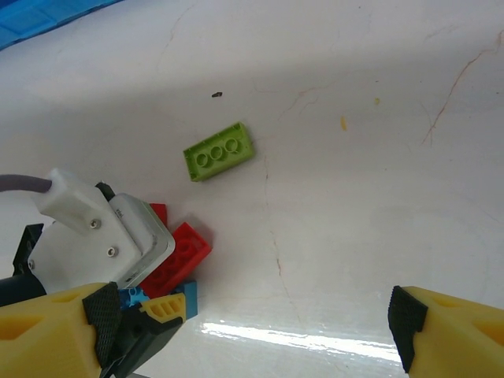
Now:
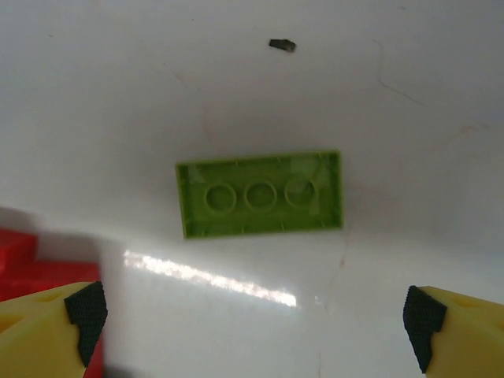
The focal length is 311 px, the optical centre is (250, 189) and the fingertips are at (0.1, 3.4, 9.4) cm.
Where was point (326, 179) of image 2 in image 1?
[240, 136]
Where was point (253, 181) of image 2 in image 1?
[211, 147]
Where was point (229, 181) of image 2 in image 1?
[203, 151]
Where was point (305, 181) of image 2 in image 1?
[231, 140]
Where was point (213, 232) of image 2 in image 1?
[202, 175]
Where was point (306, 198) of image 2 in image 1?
[235, 148]
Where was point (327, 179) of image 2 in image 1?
[240, 136]
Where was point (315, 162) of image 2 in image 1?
[233, 130]
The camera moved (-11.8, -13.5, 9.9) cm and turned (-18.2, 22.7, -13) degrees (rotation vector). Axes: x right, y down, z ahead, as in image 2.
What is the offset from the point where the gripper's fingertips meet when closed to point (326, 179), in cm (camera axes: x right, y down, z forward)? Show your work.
In image 1: (240, 136)
Lens distortion: small
Corrected for the turn = (240, 136) rotated by (18.2, -22.7, 13) degrees = (127, -4)
Parallax in x = 127 - 326 = -199 px
Pixels from centre = 127 - 250 = -123 px
Depth = (focal length * move right - pixels from centre * move ahead) / parallax = (311 * (-11.8) - (-123) * 9.9) / (-199) = (-3669.8 - (-1217.7)) / (-199) = -2452.1 / (-199) = 12.3 cm
Right of the camera = (x - centre x) * depth / focal length = (326 - 250) * 12.3 / 311 = 3.0 cm
Down from the camera = (y - centre y) * depth / focal length = (179 - 189) * 12.3 / 311 = -0.4 cm
From the fingertips = (right, down, depth) - fingertips = (3.0, -0.4, 12.3) - (0.1, 3.4, 9.4) = (2.9, -3.8, 2.9) cm
Between the fingers? no
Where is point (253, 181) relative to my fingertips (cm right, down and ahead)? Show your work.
In image 1: (211, 147)
Lens distortion: small
Corrected for the turn = (211, 147) rotated by (18.2, -22.7, 13) degrees = (86, -4)
Parallax in y = -4 - 181 = -185 px
Pixels from centre = -4 - 189 = -193 px
Depth = (focal length * move down - pixels from centre * move ahead) / parallax = (311 * (-13.5) - (-193) * 9.9) / (-185) = (-4198.5 - (-1910.7)) / (-185) = -2287.8 / (-185) = 12.4 cm
Right of the camera = (x - centre x) * depth / focal length = (253 - 250) * 12.4 / 311 = 0.1 cm
Down from the camera = (y - centre y) * depth / focal length = (181 - 189) * 12.4 / 311 = -0.3 cm
From the fingertips = (right, down, depth) - fingertips = (0.1, -0.3, 12.4) - (0.1, 3.4, 9.4) = (0.0, -3.7, 3.0) cm
Between the fingers? no
